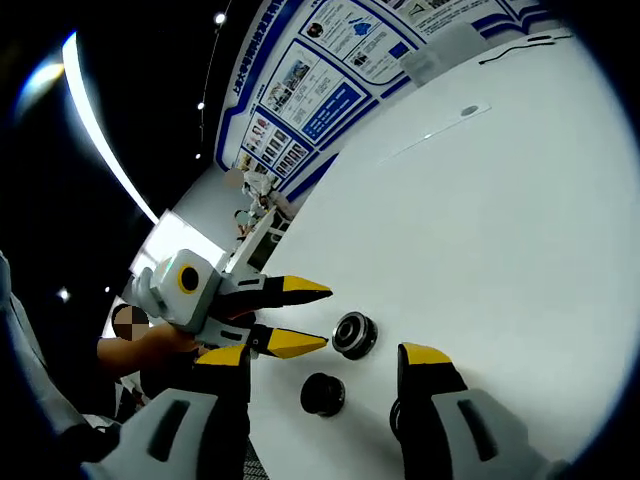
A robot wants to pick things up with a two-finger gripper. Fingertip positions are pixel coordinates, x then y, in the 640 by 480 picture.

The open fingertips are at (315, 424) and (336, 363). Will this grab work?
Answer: No

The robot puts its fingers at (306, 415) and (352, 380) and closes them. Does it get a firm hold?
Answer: Yes

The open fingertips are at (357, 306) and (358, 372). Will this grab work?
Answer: Yes

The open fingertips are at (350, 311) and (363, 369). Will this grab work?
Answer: Yes

